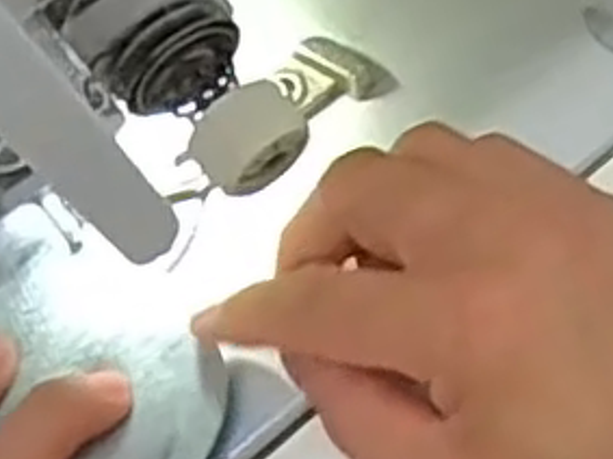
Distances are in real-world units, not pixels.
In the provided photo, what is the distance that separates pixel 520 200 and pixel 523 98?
0.072 m

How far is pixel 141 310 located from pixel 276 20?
9.0cm

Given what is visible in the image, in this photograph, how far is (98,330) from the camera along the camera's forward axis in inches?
13.01

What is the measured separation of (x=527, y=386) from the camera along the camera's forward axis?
25.3 centimetres

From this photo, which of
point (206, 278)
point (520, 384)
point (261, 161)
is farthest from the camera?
point (206, 278)

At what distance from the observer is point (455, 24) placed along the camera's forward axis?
0.355m

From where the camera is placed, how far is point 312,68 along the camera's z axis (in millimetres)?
346

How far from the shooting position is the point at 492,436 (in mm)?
261

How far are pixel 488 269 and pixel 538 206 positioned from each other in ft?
0.101

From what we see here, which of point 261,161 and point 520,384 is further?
point 520,384

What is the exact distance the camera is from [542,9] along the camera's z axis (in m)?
0.351

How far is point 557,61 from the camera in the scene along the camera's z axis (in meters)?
0.347

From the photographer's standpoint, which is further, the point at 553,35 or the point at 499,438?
the point at 553,35

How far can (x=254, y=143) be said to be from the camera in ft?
0.699

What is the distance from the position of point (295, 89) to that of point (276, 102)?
0.422ft

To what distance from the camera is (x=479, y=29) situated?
353mm

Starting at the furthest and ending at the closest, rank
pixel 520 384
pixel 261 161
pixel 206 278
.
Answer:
pixel 206 278
pixel 520 384
pixel 261 161

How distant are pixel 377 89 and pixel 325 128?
0.019 metres

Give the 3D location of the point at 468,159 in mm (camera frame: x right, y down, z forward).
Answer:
(40, -17, 298)

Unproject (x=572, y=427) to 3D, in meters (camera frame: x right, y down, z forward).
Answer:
(0.055, 0.041, 0.253)

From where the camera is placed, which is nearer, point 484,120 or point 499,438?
point 499,438

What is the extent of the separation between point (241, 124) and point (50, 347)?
5.26 inches

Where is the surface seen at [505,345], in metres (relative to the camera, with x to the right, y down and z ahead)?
(0.041, 0.024, 0.252)
